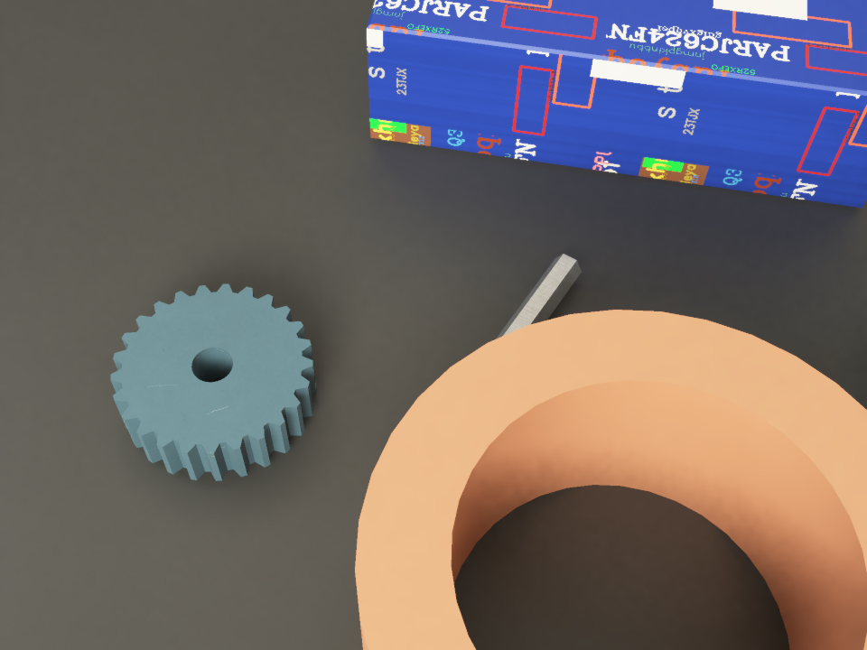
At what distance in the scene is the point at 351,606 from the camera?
0.244m

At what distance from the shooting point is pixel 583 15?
0.958 feet

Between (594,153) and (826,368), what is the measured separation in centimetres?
8.7

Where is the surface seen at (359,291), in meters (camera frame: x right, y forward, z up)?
(-0.020, 0.292, 0.009)

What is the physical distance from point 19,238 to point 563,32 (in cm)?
15.7

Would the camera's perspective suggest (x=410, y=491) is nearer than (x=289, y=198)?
Yes

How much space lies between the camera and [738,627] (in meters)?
0.243

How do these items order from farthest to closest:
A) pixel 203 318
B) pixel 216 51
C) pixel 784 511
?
pixel 216 51
pixel 203 318
pixel 784 511

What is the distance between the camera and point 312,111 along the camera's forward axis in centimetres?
32.9

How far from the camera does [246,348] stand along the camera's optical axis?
0.870 ft

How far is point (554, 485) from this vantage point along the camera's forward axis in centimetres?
25.8

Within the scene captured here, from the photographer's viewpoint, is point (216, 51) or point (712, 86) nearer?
point (712, 86)

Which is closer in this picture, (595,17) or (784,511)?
(784,511)

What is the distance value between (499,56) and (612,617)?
0.145 meters

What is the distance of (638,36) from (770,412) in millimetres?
117

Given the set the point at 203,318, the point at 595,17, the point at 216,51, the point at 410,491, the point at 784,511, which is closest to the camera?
the point at 410,491

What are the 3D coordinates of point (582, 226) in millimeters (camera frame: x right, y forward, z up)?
(41, 307, 28)

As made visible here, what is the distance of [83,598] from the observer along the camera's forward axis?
0.799ft

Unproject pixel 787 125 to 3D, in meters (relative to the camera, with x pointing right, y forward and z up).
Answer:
(0.094, 0.291, 0.053)

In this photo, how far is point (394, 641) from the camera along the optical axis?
0.191 metres

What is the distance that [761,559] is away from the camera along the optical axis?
9.72 inches

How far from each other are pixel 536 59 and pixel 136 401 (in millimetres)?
134

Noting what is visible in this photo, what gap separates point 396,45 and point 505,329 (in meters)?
0.081
